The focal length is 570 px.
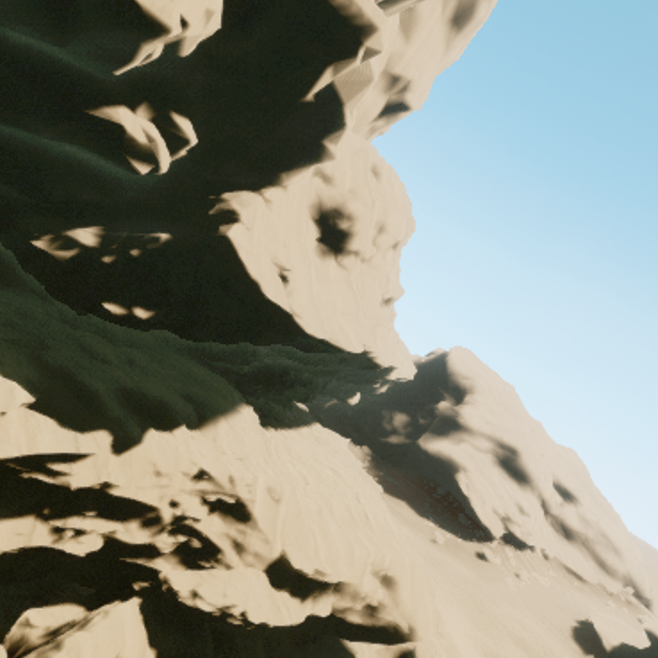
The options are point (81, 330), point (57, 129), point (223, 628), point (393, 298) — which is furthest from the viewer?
point (393, 298)

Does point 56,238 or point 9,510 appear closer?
point 9,510

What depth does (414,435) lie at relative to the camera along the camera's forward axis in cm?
7636

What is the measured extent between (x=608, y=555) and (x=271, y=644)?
6061 cm

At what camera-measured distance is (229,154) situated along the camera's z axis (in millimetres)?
20024

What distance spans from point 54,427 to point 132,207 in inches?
346

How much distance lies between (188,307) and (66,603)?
960cm

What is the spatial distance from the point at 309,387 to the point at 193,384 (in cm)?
1346

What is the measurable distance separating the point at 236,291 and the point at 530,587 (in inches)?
2067

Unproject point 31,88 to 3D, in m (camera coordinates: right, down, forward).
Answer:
(-7.30, -5.85, 14.46)

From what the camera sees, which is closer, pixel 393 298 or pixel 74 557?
pixel 74 557

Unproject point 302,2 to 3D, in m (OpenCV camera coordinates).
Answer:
(-0.72, -8.95, 16.30)

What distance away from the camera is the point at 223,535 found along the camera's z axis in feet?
62.9

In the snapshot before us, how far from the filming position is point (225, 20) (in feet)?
51.6

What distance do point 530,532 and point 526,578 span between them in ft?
22.4

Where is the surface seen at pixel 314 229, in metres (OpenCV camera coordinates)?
(-0.57, -4.04, 23.89)

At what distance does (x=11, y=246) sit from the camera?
17.6 m

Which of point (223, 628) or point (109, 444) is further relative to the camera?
point (223, 628)

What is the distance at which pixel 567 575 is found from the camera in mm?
64073

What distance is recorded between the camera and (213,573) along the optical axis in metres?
18.5

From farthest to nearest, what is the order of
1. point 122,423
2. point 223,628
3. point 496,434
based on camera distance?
point 496,434 → point 223,628 → point 122,423

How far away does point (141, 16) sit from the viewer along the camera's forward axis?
1171 cm

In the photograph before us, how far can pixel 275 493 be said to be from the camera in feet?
68.2
